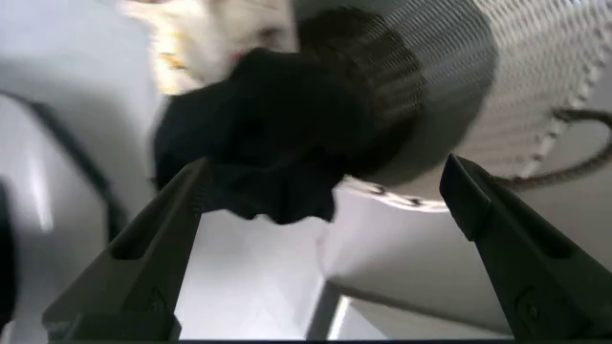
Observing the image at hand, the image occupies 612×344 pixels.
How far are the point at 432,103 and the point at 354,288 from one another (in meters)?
0.477

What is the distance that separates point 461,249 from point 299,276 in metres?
0.501

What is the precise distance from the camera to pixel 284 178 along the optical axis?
0.237 m

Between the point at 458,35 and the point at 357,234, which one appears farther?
the point at 357,234

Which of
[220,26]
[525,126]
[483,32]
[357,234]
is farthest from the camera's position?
[357,234]

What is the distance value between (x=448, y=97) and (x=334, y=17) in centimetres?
26.9

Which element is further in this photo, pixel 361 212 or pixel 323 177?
pixel 361 212

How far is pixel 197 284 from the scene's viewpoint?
25.96 inches

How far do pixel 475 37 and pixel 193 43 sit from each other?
537 millimetres

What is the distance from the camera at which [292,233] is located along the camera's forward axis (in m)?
0.726

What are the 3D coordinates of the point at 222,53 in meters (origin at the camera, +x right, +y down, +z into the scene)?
(-0.055, -0.078, 0.205)

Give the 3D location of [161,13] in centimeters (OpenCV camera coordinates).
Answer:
(-8.0, -8.8, 17.1)

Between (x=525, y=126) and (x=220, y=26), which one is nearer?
(x=220, y=26)

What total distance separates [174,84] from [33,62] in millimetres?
505

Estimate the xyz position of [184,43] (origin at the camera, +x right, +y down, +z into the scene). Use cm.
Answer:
(-7.4, -7.8, 18.9)

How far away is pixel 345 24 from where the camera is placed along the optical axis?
62.5 cm

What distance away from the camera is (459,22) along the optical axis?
53.8 centimetres

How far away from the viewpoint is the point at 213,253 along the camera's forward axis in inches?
26.38

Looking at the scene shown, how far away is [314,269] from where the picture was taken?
745 millimetres

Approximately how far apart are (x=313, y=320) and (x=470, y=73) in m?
0.625

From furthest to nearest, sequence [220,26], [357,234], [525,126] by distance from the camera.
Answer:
[357,234] → [525,126] → [220,26]

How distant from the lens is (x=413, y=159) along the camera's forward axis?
21.29 inches

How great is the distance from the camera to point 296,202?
254mm
